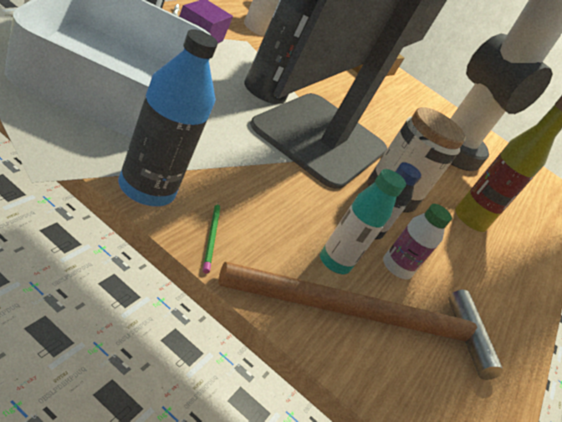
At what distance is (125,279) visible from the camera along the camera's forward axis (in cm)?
165.2

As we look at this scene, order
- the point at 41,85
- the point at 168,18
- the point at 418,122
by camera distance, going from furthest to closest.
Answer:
the point at 168,18, the point at 418,122, the point at 41,85

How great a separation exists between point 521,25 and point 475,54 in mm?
88

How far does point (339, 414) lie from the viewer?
0.54 metres

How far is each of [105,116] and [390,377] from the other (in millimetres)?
437

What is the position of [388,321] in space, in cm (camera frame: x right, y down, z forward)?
(11.8, 12.1, 62.4)

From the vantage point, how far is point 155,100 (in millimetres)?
545

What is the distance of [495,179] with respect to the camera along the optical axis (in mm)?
844

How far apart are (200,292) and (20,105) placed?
1.004 feet

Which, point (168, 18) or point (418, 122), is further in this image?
point (168, 18)

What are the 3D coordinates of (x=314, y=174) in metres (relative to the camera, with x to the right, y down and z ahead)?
(0.046, -0.051, 0.799)

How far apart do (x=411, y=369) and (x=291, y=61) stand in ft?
1.13

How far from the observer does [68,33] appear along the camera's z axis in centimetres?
80.1

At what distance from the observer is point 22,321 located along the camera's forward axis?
1.42m

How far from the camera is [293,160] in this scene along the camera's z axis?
80.7 cm

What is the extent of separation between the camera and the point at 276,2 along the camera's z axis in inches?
41.97

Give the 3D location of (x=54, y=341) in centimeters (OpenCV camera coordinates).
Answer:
(-56.3, 32.4, 141.6)

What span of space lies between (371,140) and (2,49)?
55.8cm

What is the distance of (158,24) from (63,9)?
129 millimetres

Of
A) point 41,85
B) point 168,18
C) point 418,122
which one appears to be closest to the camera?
point 41,85

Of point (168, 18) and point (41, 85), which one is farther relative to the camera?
point (168, 18)

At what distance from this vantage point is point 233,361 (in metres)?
1.60
